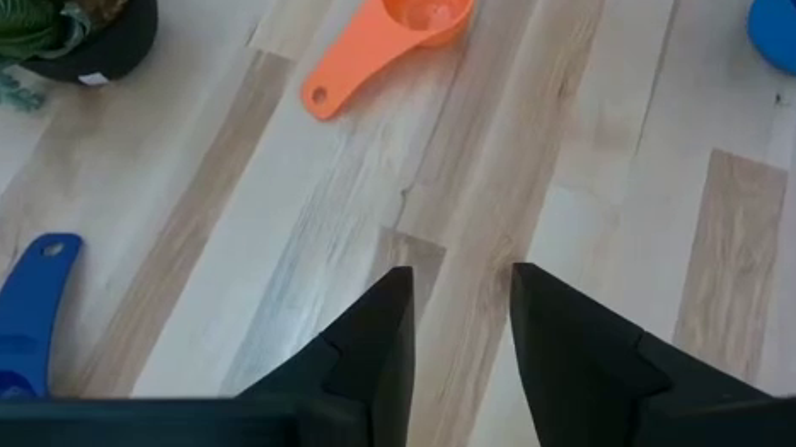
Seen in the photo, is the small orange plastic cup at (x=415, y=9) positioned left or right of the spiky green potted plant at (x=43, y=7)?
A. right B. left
A
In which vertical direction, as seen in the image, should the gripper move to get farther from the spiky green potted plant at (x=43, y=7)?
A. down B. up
A
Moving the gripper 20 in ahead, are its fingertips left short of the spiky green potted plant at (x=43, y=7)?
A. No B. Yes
A
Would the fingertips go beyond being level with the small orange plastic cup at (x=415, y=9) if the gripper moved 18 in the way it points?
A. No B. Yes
B
